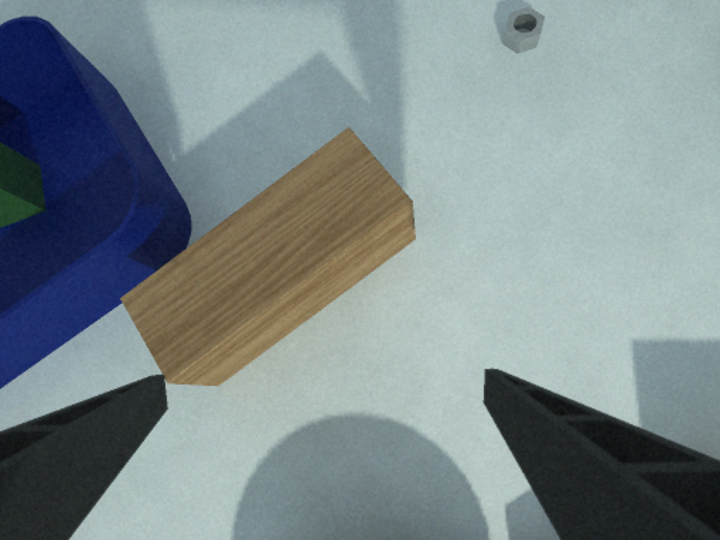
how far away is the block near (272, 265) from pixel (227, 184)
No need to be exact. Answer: 98 mm.
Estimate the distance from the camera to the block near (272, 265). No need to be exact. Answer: 195 mm.
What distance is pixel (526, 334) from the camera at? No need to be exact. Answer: 217 mm.
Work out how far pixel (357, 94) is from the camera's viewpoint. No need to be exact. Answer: 272 mm.
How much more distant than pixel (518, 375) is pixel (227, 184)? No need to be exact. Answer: 57 mm.
